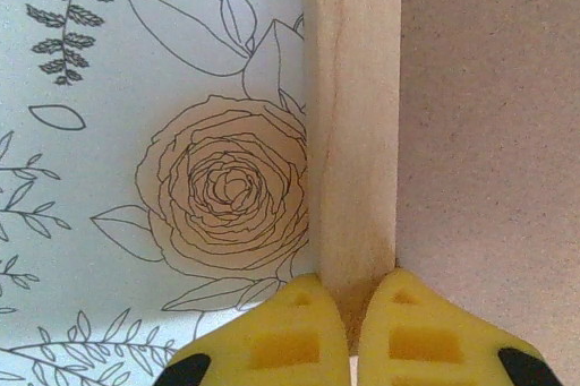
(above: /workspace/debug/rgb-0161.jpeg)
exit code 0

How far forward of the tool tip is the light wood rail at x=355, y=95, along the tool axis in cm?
roughly 0.9 cm
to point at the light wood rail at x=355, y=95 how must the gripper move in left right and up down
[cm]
right: 0.0 cm; up: 4.3 cm
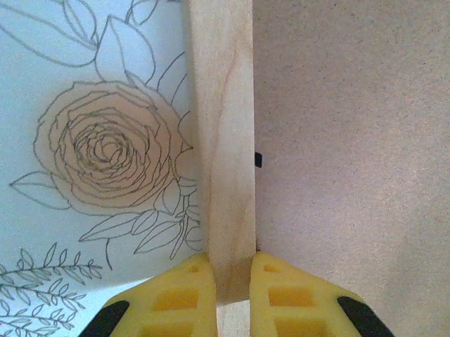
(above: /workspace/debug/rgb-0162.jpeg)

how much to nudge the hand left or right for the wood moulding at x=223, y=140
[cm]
left: 0.3 cm
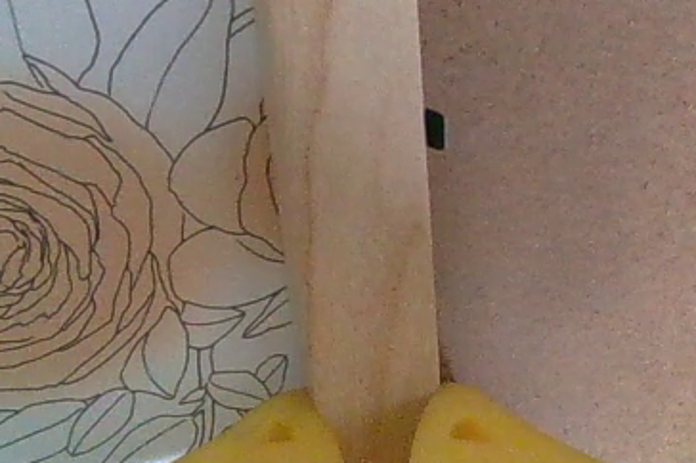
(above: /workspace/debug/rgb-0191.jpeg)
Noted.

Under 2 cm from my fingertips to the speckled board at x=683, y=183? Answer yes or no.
no
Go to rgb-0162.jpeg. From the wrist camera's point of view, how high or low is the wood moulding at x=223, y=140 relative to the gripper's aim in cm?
up: 4.5 cm
